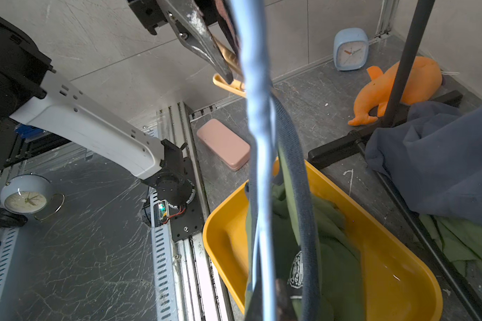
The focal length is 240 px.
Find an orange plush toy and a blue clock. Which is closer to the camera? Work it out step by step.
Orange plush toy: at (424, 83), depth ≈ 53.5 cm
Blue clock: at (351, 41), depth ≈ 63.9 cm
Compare the depths: 53.5 < 63.9
Closer to the camera: orange plush toy
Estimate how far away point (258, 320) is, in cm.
6.6
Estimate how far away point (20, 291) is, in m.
0.502
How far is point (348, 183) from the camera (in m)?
0.518
